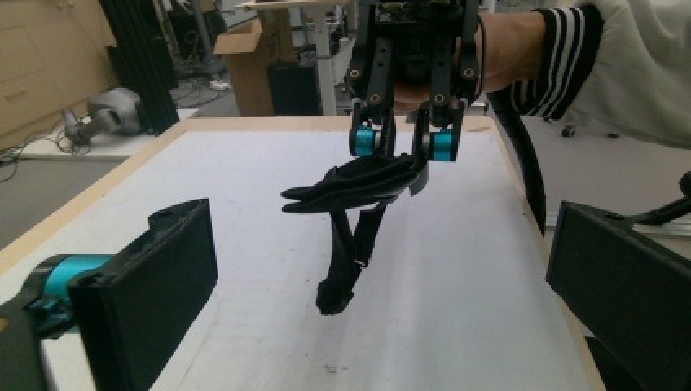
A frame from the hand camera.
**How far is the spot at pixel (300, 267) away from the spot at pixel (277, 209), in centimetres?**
approx. 9.8 centimetres

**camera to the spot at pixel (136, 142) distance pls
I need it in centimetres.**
approx. 212.0 centimetres

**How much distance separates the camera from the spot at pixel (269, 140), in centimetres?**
approx. 54.8 centimetres

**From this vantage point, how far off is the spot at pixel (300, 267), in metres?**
approx. 0.321 metres

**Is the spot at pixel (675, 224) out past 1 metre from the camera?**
yes

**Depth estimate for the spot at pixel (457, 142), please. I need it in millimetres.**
approx. 178 millimetres

